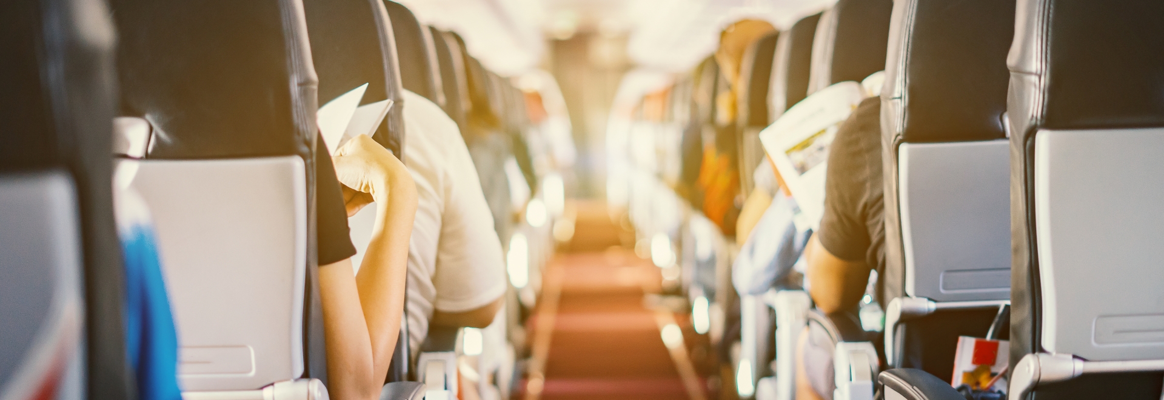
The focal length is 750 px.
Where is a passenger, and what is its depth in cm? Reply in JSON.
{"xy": [448, 228], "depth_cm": 149.0}
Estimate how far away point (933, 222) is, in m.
1.335
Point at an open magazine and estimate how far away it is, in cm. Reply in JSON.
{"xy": [809, 143], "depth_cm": 168.4}
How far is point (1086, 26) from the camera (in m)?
1.030
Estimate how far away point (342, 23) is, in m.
1.253
